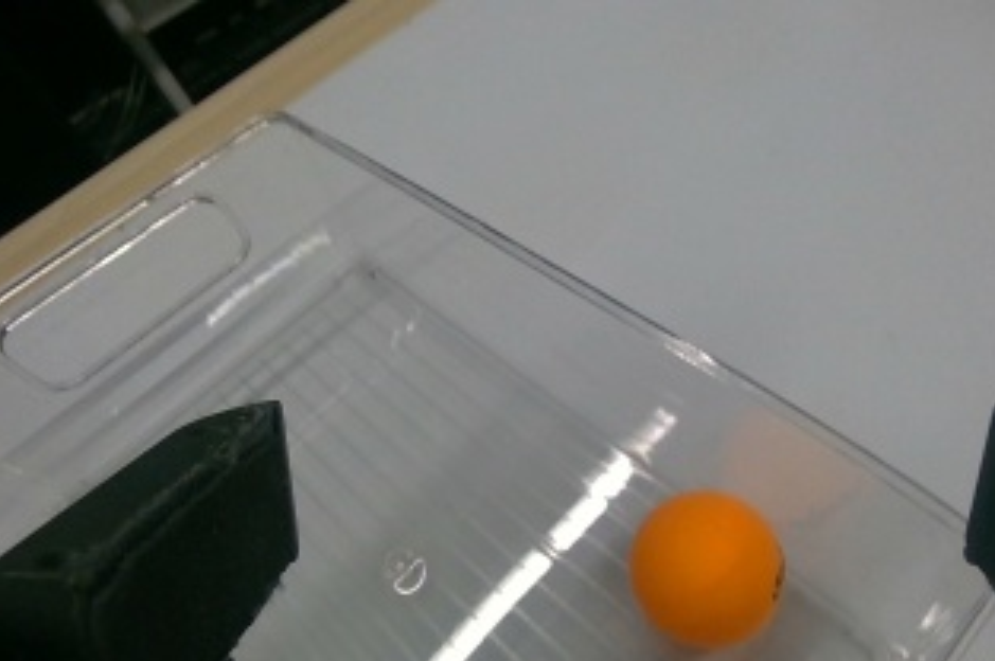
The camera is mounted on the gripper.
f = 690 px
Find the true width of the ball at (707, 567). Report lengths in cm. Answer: Maybe 3.8 centimetres.
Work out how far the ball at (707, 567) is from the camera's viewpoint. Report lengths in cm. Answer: 16.8 centimetres or so.
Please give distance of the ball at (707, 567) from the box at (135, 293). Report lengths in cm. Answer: Close to 28.1 centimetres.
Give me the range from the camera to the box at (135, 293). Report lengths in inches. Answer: Depth: 12.1 inches.
